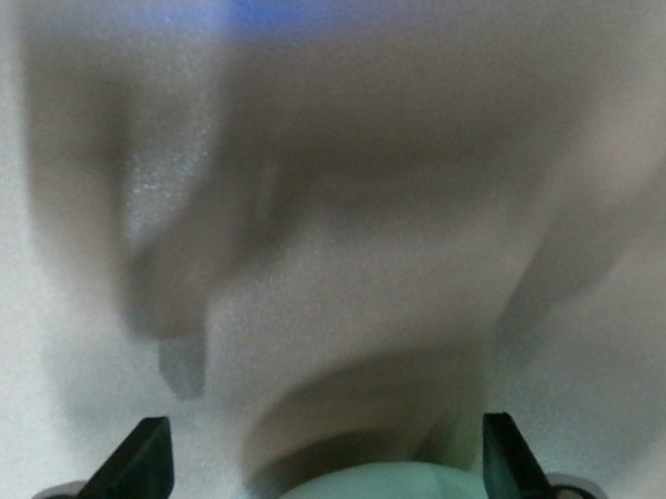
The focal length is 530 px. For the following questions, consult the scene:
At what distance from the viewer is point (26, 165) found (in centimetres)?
11.2

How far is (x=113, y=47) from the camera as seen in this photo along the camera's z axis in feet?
0.322

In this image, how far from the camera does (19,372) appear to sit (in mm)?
151

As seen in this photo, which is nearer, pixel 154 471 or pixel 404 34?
pixel 404 34

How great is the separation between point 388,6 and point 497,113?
0.108ft

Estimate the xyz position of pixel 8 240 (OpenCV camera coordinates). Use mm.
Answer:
(-73, -2, 123)

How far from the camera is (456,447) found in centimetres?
18.8

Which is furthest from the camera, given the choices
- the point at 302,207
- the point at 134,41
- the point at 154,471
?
the point at 154,471

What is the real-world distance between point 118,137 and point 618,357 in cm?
15.7

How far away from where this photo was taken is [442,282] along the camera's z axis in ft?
0.458

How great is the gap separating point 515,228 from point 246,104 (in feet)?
0.234

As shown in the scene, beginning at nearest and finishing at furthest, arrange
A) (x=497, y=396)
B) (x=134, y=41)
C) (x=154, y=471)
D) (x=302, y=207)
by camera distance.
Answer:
(x=134, y=41), (x=302, y=207), (x=154, y=471), (x=497, y=396)

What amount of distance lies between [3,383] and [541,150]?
15.5 centimetres

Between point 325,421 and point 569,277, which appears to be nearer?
point 569,277

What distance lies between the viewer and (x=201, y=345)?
14.8cm

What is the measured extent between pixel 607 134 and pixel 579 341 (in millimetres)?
71

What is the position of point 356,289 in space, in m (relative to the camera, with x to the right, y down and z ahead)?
(0.006, 0.010, 0.139)

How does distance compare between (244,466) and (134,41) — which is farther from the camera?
(244,466)

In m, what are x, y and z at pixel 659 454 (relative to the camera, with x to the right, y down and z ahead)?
(0.129, 0.081, 0.202)

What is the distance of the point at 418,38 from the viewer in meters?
0.100

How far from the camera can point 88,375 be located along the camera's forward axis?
153 millimetres

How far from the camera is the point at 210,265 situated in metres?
0.131

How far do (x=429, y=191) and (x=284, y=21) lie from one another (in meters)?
0.049
